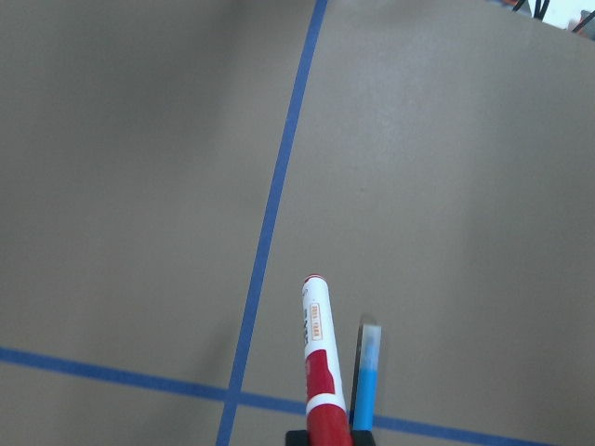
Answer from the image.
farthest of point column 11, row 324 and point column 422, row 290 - point column 422, row 290
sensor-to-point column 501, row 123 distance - 16.3 inches
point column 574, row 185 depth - 16.6 inches
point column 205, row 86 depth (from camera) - 14.3 inches
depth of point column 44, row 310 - 12.7 inches
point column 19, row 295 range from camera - 12.6 inches
